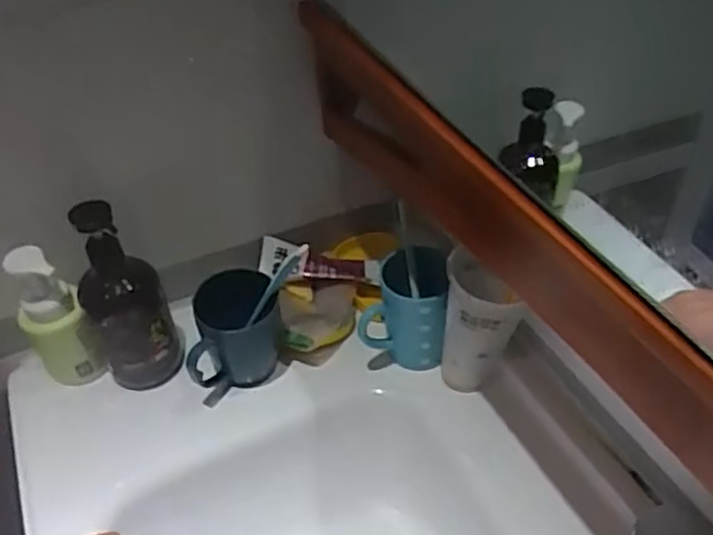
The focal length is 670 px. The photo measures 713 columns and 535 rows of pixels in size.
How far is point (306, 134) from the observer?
0.71 m

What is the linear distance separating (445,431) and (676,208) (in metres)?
0.59

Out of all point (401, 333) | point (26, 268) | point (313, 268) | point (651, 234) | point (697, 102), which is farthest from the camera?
point (651, 234)

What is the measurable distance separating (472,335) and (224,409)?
0.916 ft

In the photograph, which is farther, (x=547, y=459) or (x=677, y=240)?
(x=677, y=240)

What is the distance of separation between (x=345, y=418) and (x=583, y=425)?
246 millimetres

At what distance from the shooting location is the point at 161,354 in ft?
2.27

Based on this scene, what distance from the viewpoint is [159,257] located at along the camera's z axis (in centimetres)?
83.7

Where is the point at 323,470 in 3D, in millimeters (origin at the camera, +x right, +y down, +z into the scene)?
(-35, 217, 719)

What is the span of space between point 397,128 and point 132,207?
0.39 m

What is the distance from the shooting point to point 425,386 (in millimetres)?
711

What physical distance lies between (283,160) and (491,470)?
417mm

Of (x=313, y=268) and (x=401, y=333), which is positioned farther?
(x=313, y=268)

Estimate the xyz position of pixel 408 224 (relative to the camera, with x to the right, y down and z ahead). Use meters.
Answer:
(0.062, -0.051, 0.795)

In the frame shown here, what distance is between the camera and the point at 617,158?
35.42 inches

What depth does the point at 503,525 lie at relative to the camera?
0.67 meters

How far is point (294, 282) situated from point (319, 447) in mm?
185

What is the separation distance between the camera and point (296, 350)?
0.72 metres

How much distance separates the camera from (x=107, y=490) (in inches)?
28.55

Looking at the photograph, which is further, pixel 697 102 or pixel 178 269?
pixel 697 102

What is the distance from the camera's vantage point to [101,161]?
75.6 cm

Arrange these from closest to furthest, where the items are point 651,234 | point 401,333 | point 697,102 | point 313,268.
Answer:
point 401,333
point 313,268
point 697,102
point 651,234

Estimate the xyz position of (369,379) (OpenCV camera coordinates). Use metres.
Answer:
(0.014, 0.121, 0.726)
